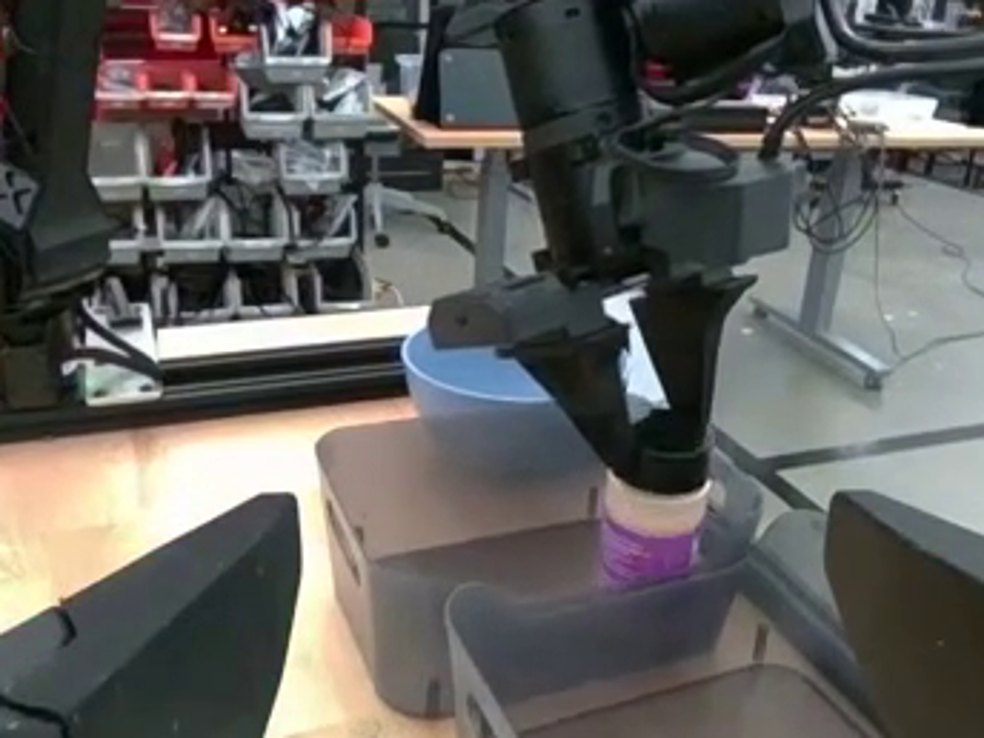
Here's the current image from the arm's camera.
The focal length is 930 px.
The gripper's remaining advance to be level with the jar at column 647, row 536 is 0.276 m.
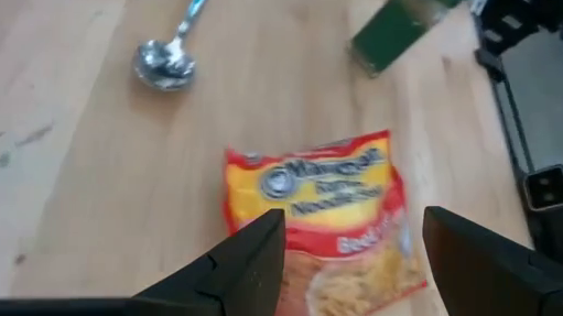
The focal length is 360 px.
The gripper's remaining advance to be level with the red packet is 0.084 m.
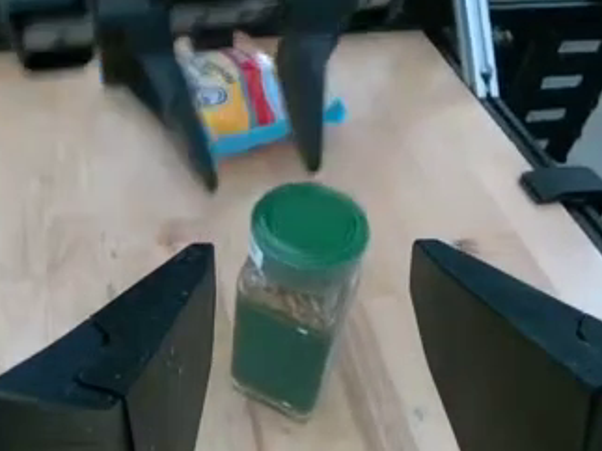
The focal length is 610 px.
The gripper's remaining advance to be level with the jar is 0.096 m.
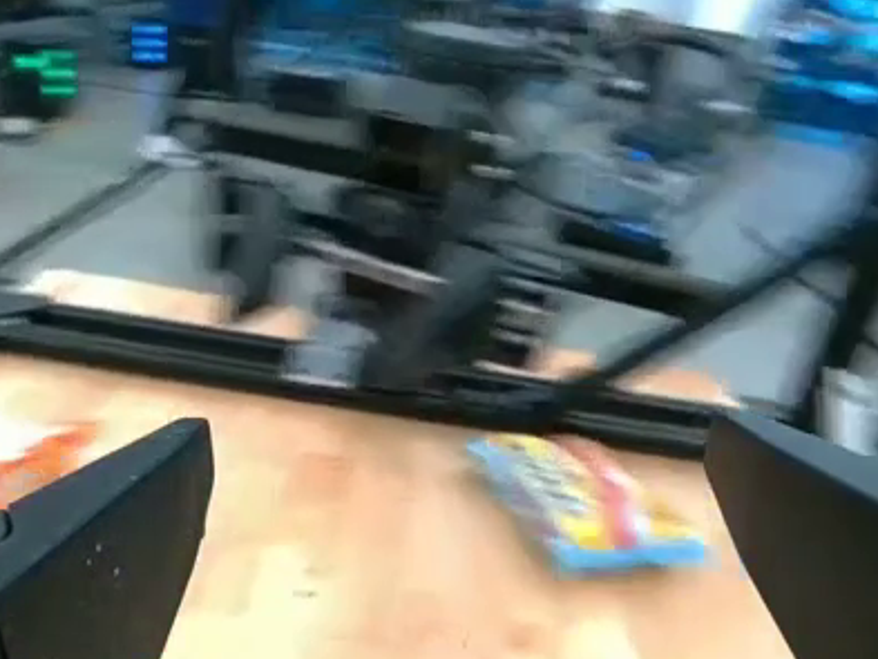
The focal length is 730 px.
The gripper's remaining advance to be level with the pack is 0.313 m.
